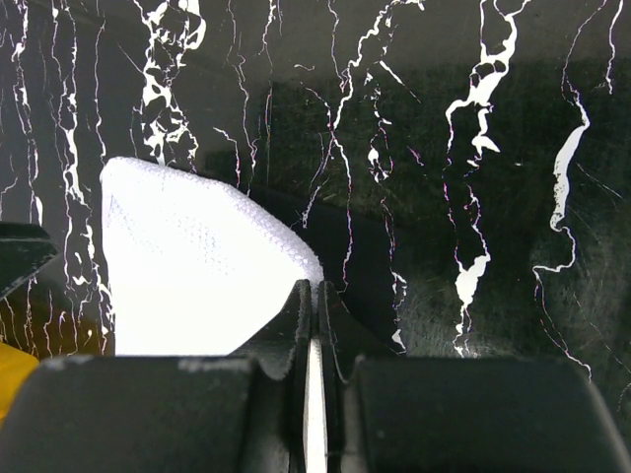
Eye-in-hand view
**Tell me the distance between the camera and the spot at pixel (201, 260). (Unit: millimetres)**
239 millimetres

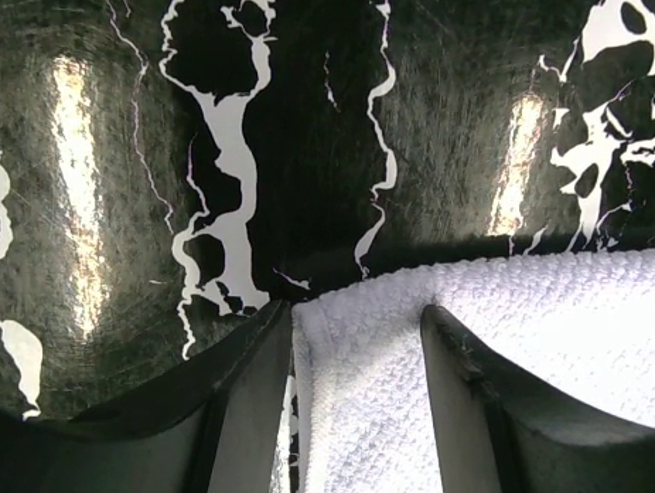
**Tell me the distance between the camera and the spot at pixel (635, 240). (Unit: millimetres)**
163 millimetres

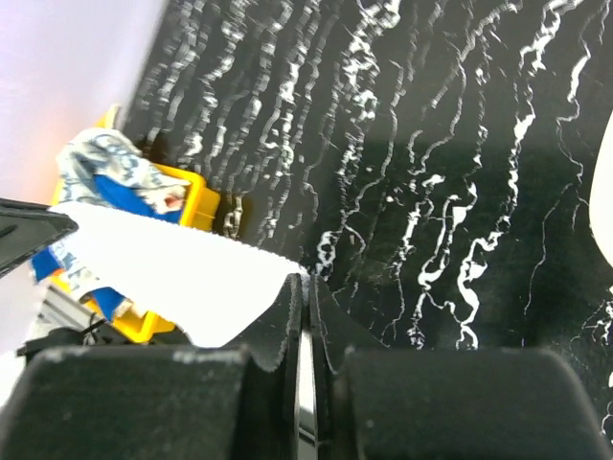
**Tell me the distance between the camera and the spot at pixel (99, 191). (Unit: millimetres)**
585 millimetres

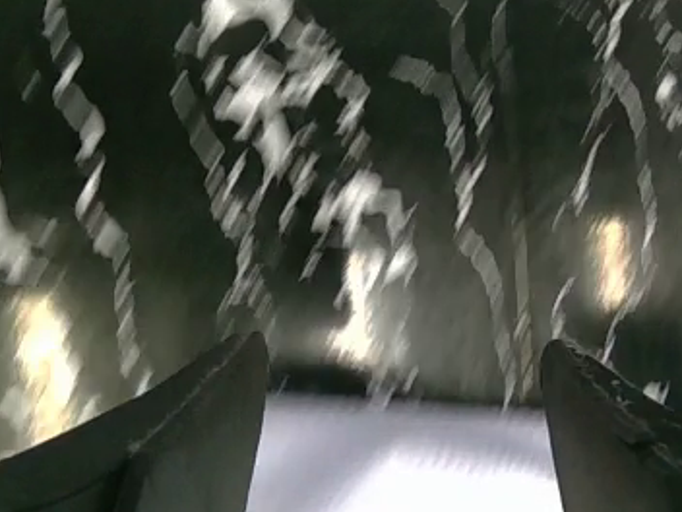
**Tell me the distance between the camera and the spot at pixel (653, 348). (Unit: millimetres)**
307 millimetres

